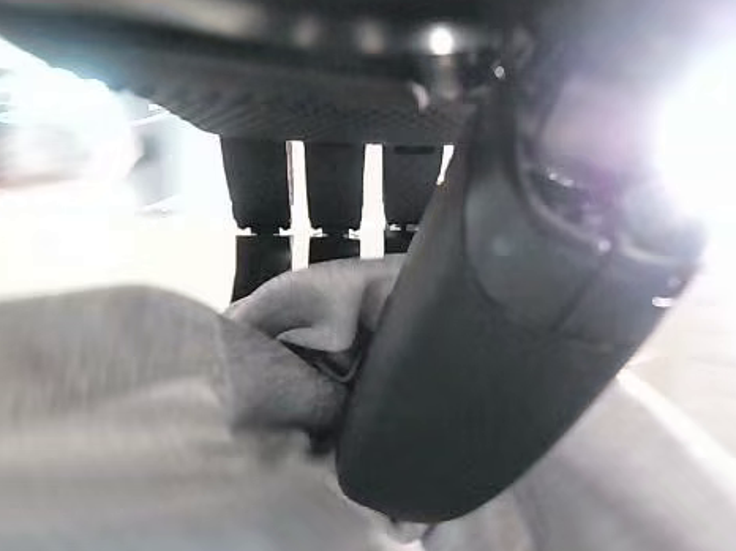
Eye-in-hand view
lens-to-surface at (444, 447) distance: 0.071 m
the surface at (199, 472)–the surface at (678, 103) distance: 0.085 m
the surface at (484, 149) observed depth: 0.052 m
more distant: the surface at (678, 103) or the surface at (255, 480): the surface at (255, 480)
